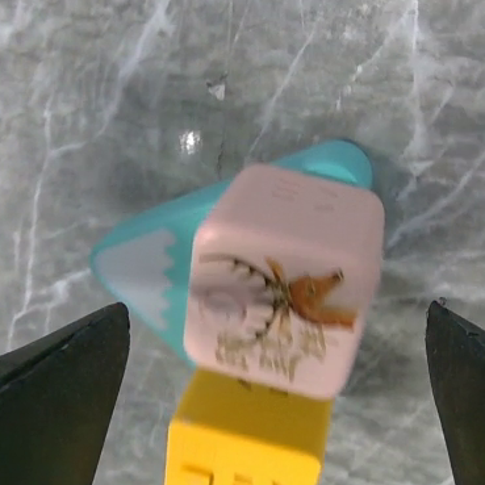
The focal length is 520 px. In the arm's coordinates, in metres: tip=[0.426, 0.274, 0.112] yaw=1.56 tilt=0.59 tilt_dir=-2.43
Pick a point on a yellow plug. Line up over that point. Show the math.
Yellow plug: pixel (246, 448)
Going straight down, the gripper lands at: (285, 303)
Offset right in the picture: about -0.016 m
Offset up in the picture: about -0.065 m
Picture right, in the arm's axes = (cos(yaw), sin(yaw)) = (cos(1.56), sin(1.56)) = (0.011, 1.000)
Picture up, in the arm's axes = (-sin(yaw), cos(yaw)) = (-1.000, 0.011)
Move = offset right * picture right + offset up * picture up = -0.016 * (0.011, 1.000) + (-0.065) * (-1.000, 0.011) = (0.065, -0.017) m
Goal = tip + move = (0.426, 0.274) + (0.065, -0.017) = (0.491, 0.257) m
Length of the move = sqrt(0.065^2 + (-0.017)^2) = 0.067 m
Lined up before moving (within 0.02 m)? 0.067 >= 0.02, so no
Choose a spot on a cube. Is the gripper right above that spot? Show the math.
Cube: pixel (287, 251)
Going straight down, the gripper lands at: (285, 303)
Offset right in the picture: about 0.000 m
Offset up in the picture: about 0.017 m
Picture right, in the arm's axes = (cos(yaw), sin(yaw)) = (cos(1.56), sin(1.56)) = (0.011, 1.000)
Picture up, in the arm's axes = (-sin(yaw), cos(yaw)) = (-1.000, 0.011)
Move = offset right * picture right + offset up * picture up = 0.000 * (0.011, 1.000) + 0.017 * (-1.000, 0.011) = (-0.017, 0.000) m
Goal = tip + move = (0.426, 0.274) + (-0.017, 0.000) = (0.409, 0.274) m
Length of the move = sqrt((-0.017)^2 + 0.000^2) = 0.017 m
Lined up (within 0.02 m)? 0.017 < 0.02, so yes
